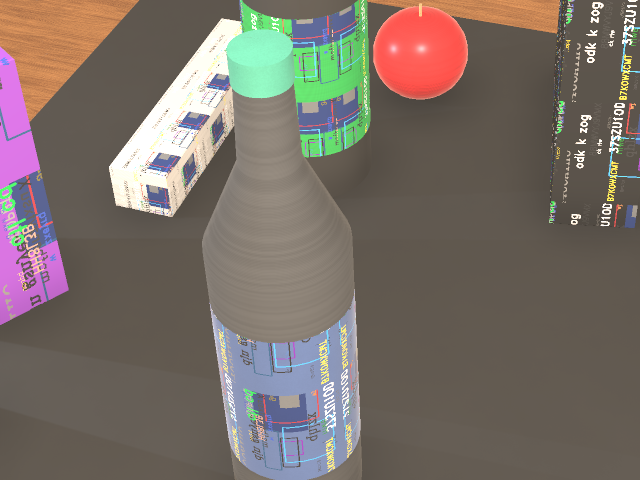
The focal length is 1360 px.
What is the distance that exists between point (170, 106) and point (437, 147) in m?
0.20

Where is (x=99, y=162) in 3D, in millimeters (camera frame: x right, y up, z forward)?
(-169, 60, 1043)

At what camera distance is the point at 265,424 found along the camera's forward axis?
72.5 centimetres

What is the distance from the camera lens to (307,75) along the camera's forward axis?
924 millimetres

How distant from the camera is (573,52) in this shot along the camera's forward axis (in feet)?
2.85

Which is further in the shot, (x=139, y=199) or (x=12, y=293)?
(x=139, y=199)

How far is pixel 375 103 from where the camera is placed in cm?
108.3

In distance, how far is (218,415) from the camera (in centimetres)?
84.5

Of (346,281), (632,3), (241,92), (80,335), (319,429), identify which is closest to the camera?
(241,92)

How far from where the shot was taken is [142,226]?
3.227 ft

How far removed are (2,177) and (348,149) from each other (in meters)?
0.26

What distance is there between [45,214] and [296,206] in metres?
0.29

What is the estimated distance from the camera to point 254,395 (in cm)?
71.2

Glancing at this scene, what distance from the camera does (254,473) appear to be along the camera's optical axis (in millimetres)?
760

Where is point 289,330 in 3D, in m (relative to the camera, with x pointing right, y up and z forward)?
(-0.015, -0.045, 0.675)

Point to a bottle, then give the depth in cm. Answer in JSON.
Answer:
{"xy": [281, 287], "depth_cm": 65.6}

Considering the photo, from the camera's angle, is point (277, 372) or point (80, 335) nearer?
point (277, 372)

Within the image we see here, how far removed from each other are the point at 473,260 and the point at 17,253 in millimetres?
309
